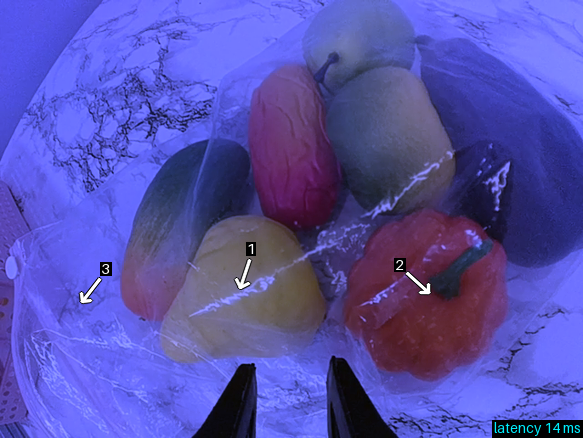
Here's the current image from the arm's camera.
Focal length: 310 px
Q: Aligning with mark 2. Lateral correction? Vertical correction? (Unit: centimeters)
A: right: 5.6 centimetres and up: 0.8 centimetres
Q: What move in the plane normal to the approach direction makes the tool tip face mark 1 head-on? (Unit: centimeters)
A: left: 2.0 centimetres and up: 0.5 centimetres
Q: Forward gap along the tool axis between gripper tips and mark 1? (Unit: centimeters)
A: 3.9 centimetres
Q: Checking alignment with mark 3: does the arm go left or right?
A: left
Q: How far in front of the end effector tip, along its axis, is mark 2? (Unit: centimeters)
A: 2.9 centimetres
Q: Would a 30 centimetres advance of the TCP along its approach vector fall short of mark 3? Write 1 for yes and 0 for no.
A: 0
